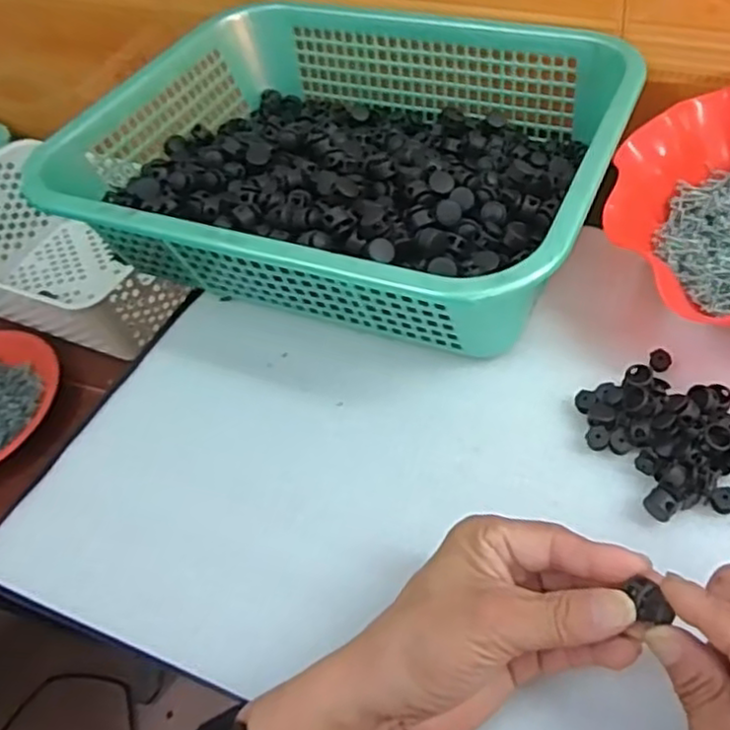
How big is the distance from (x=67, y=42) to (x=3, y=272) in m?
0.459

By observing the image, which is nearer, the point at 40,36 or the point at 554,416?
the point at 554,416

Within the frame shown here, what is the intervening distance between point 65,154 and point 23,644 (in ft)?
3.192

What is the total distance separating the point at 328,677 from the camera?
0.312 metres

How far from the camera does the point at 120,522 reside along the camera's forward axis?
1.491ft

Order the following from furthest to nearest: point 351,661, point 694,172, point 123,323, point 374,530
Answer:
point 123,323 → point 694,172 → point 374,530 → point 351,661

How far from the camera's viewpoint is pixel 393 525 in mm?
408

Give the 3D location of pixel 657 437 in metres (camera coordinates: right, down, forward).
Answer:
(0.171, 0.041, 0.380)

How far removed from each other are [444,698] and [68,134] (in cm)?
47.4

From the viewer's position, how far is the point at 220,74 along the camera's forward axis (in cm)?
64.8

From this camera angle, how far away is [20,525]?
0.477m

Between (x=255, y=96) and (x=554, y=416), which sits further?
(x=255, y=96)

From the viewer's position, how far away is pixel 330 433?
0.456 metres

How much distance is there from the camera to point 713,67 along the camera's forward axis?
48.6cm

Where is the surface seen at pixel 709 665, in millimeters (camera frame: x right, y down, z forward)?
(138, 119, 263)

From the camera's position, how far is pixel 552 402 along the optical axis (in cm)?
42.9

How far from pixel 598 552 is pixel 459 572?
63 mm

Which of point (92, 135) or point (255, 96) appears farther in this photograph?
point (255, 96)

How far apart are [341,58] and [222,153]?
7.94 inches

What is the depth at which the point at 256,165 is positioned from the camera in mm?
522

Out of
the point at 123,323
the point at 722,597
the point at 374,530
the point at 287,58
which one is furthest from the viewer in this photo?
the point at 123,323

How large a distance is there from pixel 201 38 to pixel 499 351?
39.8 centimetres

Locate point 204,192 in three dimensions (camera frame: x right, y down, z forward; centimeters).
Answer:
(-10.3, -12.0, 49.9)
